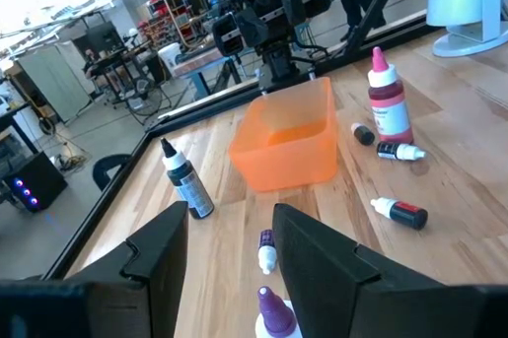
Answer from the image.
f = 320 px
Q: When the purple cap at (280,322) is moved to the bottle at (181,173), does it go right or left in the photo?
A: Left.
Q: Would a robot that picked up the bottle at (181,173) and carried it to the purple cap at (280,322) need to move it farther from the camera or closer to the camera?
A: Closer.
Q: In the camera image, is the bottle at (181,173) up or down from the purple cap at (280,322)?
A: Up.
